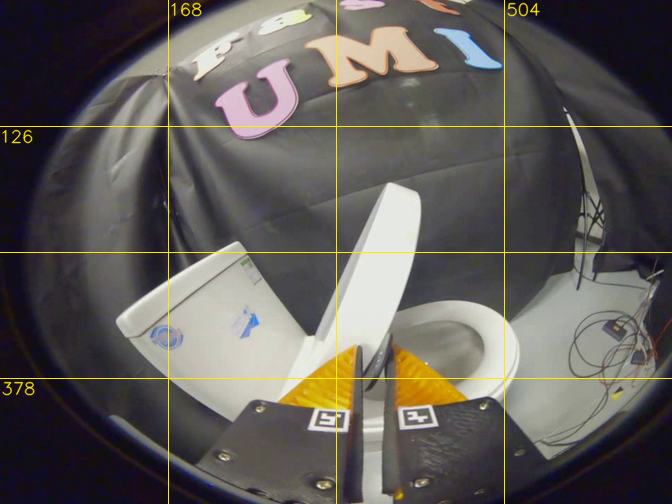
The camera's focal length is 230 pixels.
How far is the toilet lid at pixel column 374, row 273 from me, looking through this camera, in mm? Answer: 137 mm
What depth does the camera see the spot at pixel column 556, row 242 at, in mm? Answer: 547 mm
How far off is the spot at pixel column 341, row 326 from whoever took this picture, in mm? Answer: 134 mm
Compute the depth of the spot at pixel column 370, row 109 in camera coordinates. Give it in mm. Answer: 540 mm
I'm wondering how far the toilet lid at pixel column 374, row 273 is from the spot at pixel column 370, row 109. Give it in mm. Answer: 638 mm
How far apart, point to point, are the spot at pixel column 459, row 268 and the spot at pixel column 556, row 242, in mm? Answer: 434 mm
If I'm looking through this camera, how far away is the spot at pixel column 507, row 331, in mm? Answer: 277 mm
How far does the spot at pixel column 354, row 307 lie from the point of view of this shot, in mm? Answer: 134 mm
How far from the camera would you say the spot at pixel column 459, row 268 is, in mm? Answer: 648 mm
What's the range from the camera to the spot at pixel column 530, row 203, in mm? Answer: 510 mm
